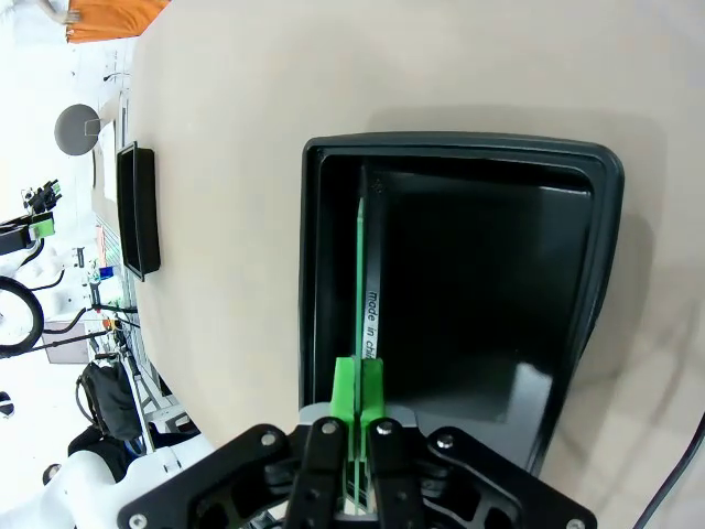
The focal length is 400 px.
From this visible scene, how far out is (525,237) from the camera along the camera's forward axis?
0.459ft

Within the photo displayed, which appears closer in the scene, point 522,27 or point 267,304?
point 522,27

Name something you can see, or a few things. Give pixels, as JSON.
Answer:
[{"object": "green board", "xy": [359, 271]}]

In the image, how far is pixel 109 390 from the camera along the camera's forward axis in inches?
60.29

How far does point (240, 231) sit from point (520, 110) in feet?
0.773

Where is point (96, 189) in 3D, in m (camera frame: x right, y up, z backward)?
(-1.421, 0.480, -1.843)

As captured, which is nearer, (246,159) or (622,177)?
(622,177)

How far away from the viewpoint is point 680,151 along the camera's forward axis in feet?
0.298

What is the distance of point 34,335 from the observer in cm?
50.6

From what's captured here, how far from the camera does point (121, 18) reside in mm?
1533

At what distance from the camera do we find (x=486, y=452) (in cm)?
9.1

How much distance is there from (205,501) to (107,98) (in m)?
3.305

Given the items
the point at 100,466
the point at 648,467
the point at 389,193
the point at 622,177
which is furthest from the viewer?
the point at 100,466

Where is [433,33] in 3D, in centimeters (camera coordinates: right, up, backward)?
(3.7, 10.8, -15.1)

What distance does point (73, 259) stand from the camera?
6.574 feet

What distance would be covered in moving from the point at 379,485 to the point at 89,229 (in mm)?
3013

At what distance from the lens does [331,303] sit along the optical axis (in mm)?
204

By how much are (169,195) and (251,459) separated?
1.380 ft
